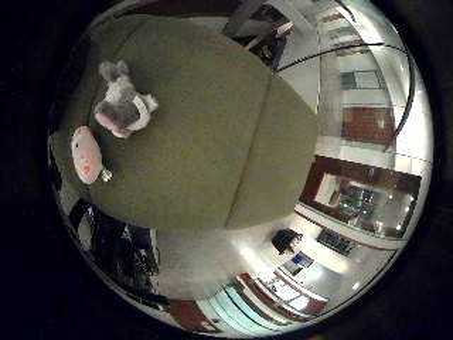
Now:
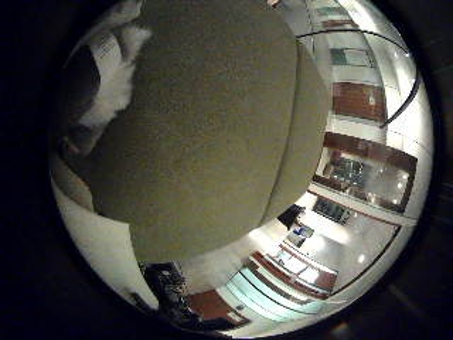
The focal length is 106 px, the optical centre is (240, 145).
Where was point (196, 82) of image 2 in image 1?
[180, 115]
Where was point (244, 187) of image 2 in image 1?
[205, 179]
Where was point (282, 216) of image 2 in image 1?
[276, 239]
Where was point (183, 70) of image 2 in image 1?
[175, 109]
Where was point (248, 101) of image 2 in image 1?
[209, 125]
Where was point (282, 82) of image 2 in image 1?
[242, 112]
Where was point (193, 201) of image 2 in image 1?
[170, 175]
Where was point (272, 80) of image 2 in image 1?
[231, 111]
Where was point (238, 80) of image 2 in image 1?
[203, 113]
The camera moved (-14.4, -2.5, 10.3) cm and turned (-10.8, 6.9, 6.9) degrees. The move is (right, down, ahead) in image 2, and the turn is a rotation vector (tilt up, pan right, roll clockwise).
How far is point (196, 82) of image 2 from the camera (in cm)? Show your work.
Match in image 1: (180, 115)
Lens distortion: too large to triangulate
Depth ≈ 11.0 cm
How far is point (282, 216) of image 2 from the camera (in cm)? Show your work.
Match in image 1: (276, 239)
Lens distortion: too large to triangulate
Depth ≈ 156.8 cm
